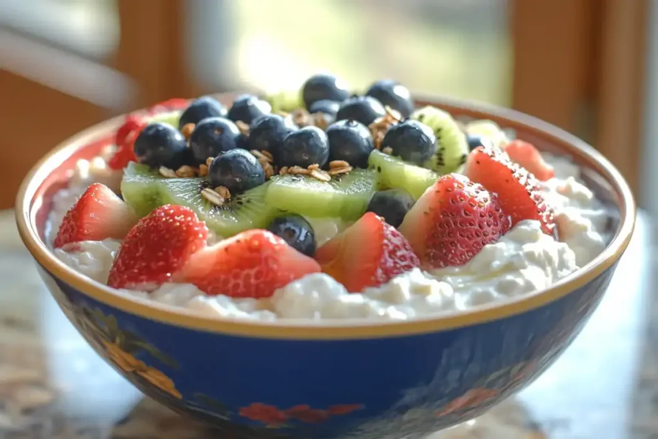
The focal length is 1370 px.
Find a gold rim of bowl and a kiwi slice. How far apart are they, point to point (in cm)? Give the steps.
Gold rim of bowl: pixel (338, 328), depth ~ 32.4 cm
Kiwi slice: pixel (191, 197), depth ~ 39.1 cm
Offset across the image ~ 5.2 cm
Depth offset = 39.1 - 32.4 = 6.7 cm
Distance = sqrt(offset across the image**2 + depth offset**2) = sqrt(5.2**2 + 6.7**2) = 8.5 cm
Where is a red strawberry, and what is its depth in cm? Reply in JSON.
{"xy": [247, 266], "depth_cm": 35.5}
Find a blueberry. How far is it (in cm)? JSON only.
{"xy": [236, 171], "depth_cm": 38.4}
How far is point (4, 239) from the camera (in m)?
0.505
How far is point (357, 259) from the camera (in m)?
0.363
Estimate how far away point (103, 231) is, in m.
0.389
